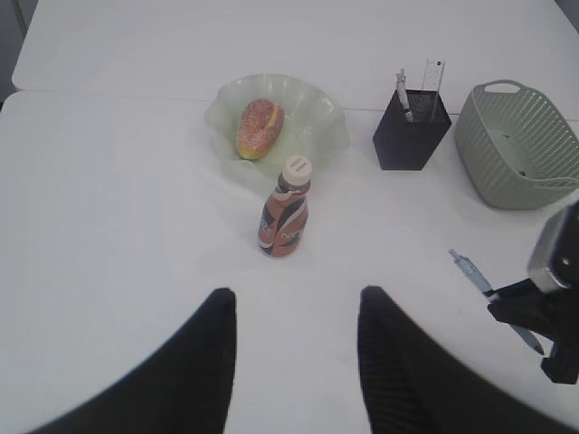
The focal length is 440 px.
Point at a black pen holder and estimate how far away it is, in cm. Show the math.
Position in the image: (412, 139)
Endpoints: (394, 169), (430, 92)
Size in the image = sqrt((430 - 394)**2 + (169 - 92)**2) = 85 px
True size ~ 12.8 cm
Depth = focal length * true size / size in the image = 440 * 12.8 / 85 = 66.3 cm
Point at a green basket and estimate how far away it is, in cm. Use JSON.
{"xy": [517, 146], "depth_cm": 80.4}
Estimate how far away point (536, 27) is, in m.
1.050
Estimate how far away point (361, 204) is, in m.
0.673
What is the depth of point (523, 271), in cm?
64.9
